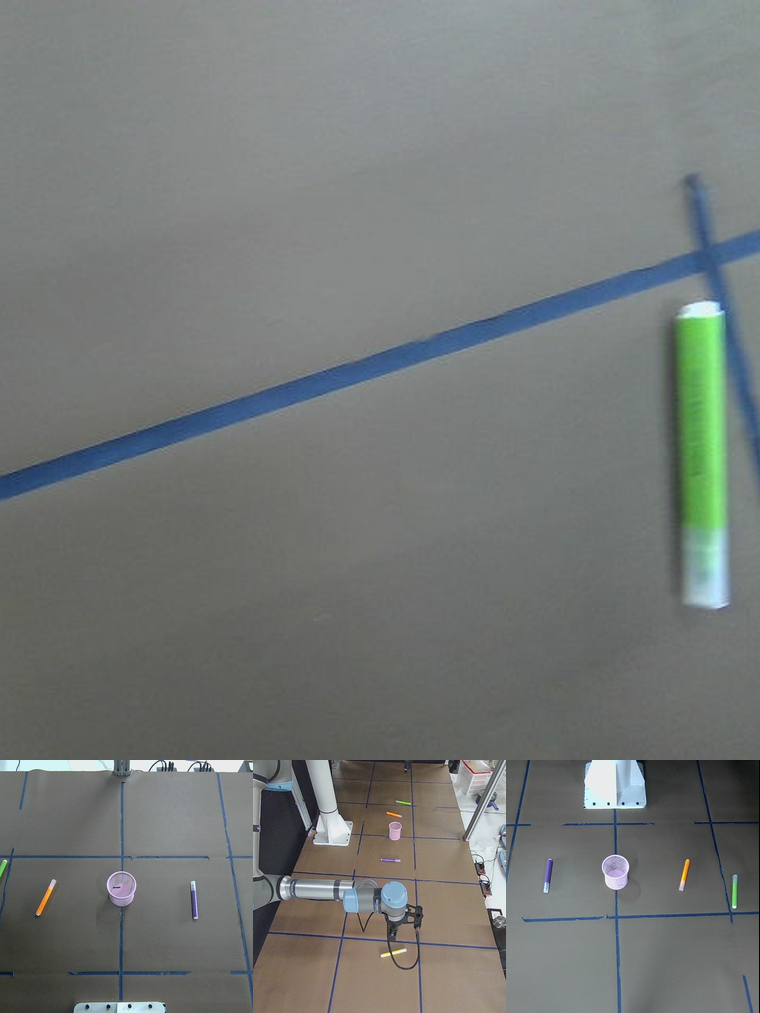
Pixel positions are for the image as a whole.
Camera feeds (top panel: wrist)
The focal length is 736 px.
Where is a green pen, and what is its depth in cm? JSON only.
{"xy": [702, 456], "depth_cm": 33.2}
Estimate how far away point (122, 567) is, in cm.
31.8
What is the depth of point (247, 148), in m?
0.316
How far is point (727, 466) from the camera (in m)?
0.339
